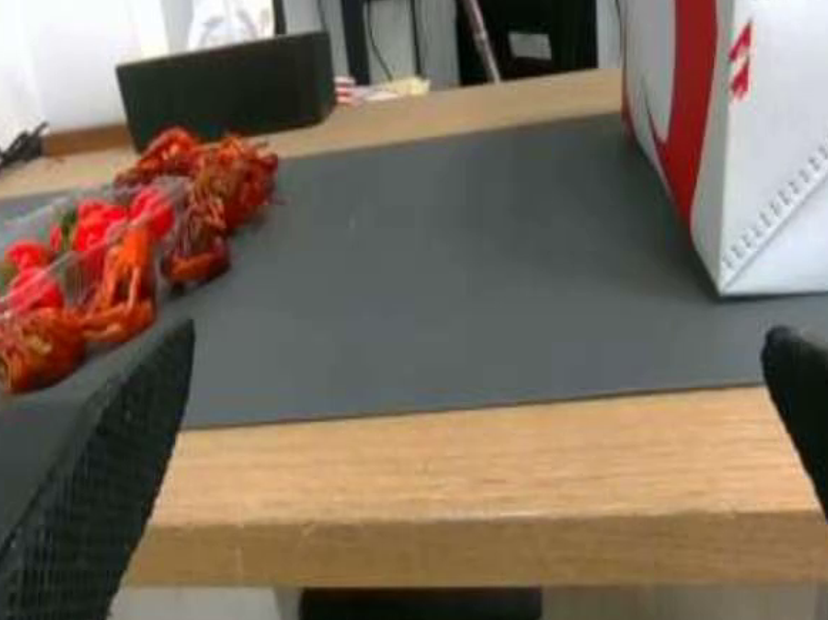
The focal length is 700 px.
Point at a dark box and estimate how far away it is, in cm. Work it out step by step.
Location: (270, 84)
Edges: (125, 110), (332, 74)
Size in pixels = √((332 − 125)² + (110 − 74)²) = 210 px
Real size ≈ 23.8 cm
Depth = focal length × real size / size in pixels = 700 × 23.8 / 210 = 79.3 cm
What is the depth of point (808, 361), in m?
0.106
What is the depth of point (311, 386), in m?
0.305
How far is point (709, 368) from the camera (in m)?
0.265
